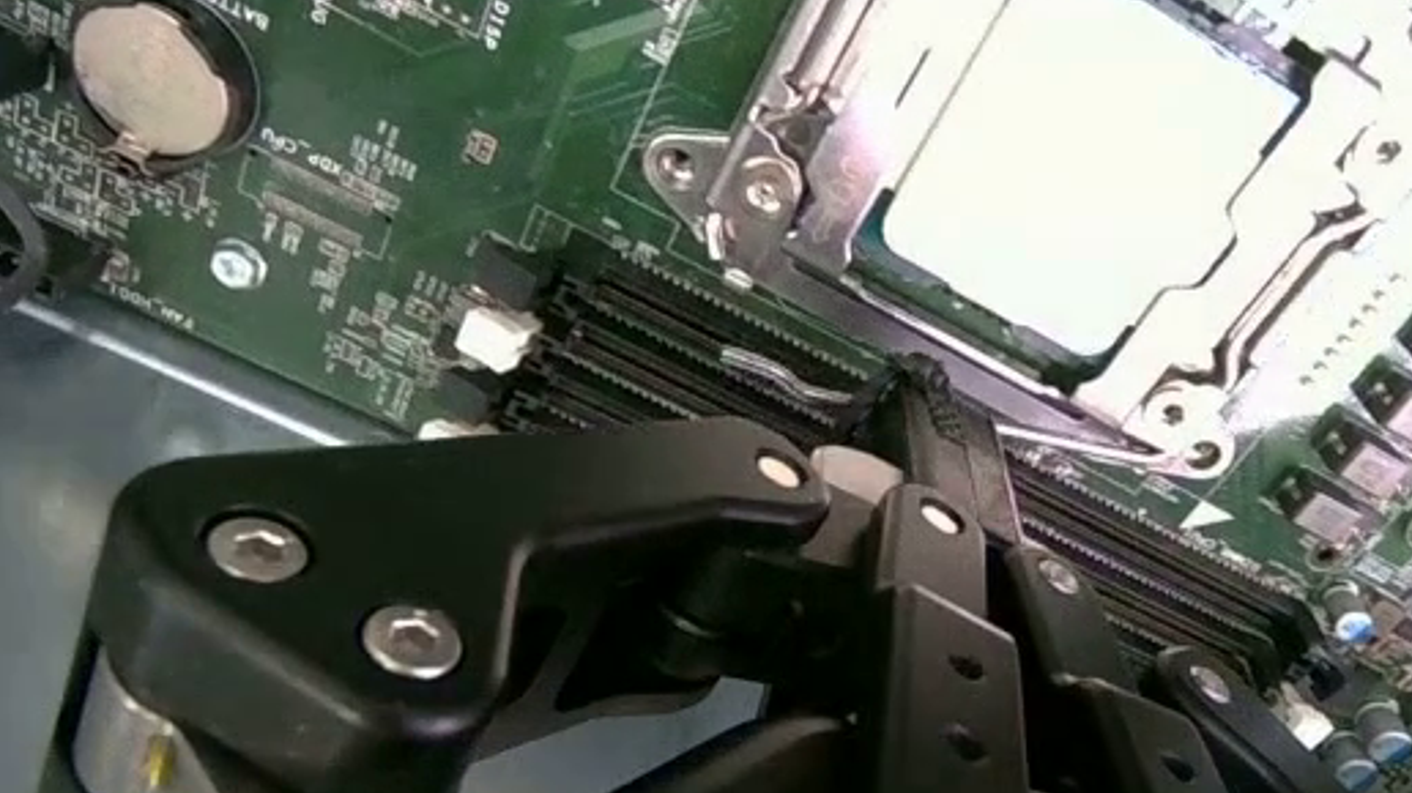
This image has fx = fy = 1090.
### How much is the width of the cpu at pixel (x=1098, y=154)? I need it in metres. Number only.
0.043

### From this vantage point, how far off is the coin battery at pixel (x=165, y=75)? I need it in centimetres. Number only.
14.4

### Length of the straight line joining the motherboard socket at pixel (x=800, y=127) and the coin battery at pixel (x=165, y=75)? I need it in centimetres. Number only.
8.6

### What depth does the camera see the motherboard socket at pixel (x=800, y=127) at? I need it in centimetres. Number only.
14.9

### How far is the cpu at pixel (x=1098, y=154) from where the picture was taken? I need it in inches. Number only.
5.7

